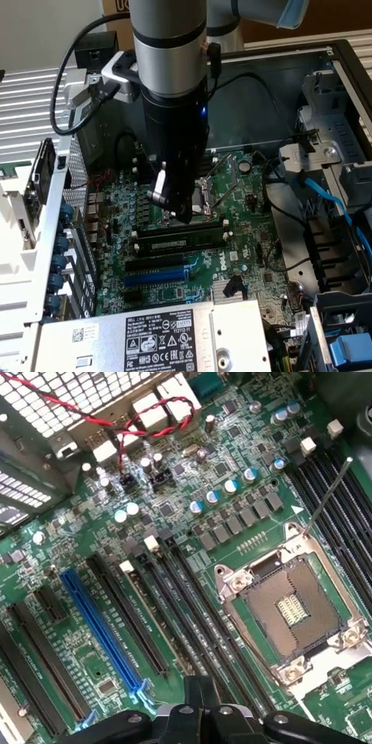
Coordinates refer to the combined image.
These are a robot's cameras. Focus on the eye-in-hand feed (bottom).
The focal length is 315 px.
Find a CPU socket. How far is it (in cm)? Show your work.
Pixel: (292, 615)
Edges: (261, 557), (329, 671)
Size in pixels = √((329 − 261)² + (671 − 557)²) = 133 px
Physical size ≈ 8.7 cm
Depth = focal length × physical size ÷ size in pixels = 315 × 8.7 ÷ 133 = 20.6 cm
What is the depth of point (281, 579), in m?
0.21
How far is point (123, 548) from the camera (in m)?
0.21
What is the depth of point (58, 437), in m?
0.18
